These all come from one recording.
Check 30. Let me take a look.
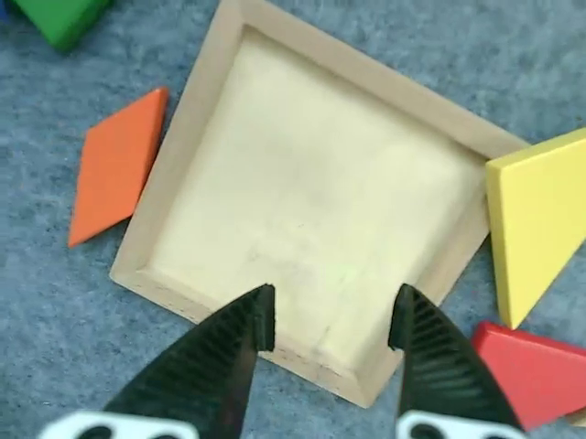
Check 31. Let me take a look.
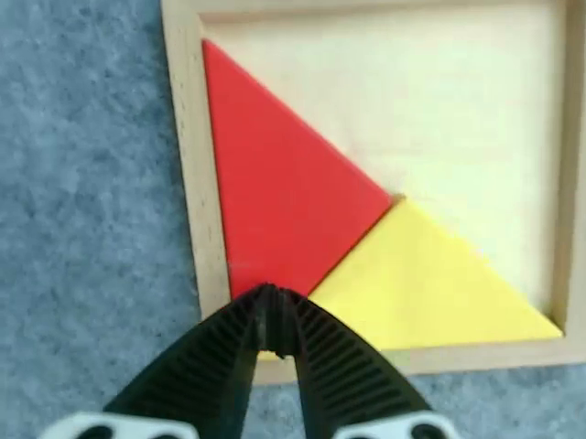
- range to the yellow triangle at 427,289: 0.122 m
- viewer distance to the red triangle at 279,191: 0.115 m
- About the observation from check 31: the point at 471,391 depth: 0.141 m
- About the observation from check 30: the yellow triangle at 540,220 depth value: 0.146 m
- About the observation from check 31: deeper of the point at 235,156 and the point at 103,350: the point at 103,350
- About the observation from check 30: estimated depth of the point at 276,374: 0.186 m
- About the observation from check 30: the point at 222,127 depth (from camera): 0.160 m
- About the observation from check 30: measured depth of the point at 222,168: 0.164 m
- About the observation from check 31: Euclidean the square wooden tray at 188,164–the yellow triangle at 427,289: 0.078 m
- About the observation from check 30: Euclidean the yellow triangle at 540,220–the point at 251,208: 0.107 m
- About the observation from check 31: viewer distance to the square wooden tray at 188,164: 0.114 m
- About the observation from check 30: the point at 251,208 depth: 0.167 m
